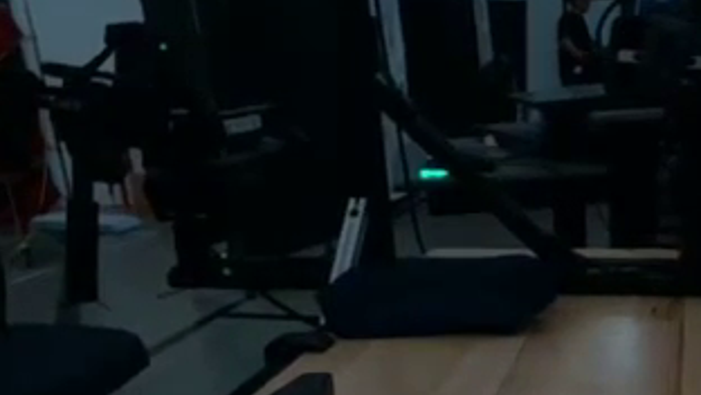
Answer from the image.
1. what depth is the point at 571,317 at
0.677 m
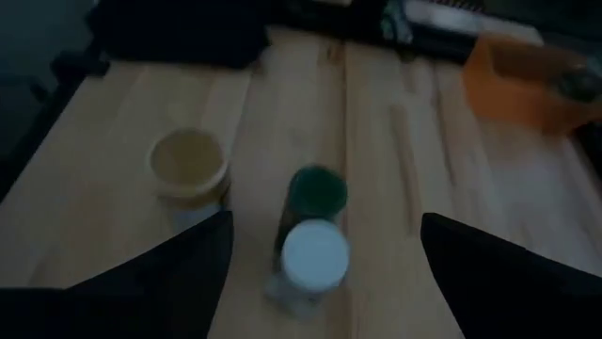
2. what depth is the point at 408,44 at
0.518 m
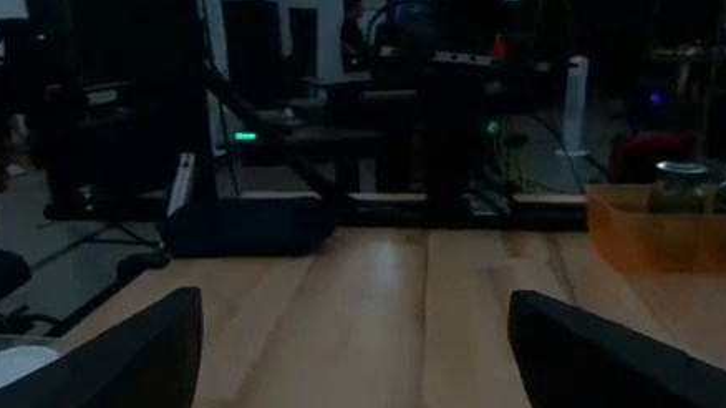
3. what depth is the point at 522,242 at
0.701 m
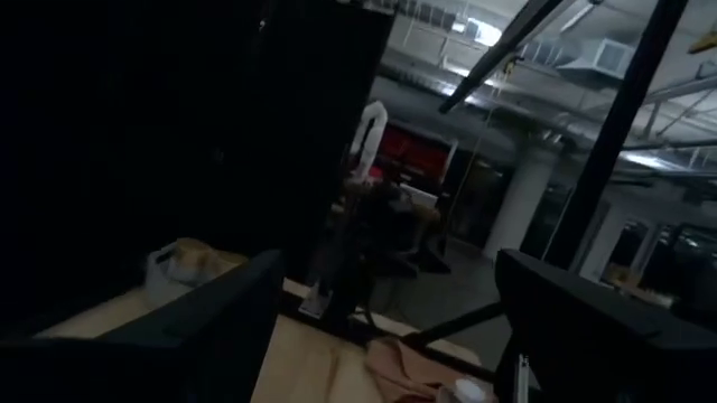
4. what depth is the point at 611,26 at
3.253 m
